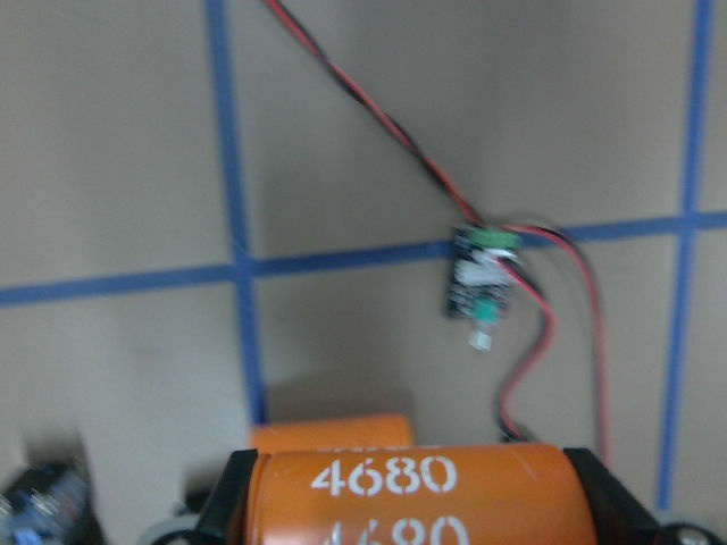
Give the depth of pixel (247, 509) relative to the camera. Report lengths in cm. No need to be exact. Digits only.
13
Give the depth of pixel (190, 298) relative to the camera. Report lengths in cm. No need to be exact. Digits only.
28
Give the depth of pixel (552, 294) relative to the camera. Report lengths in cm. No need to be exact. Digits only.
31
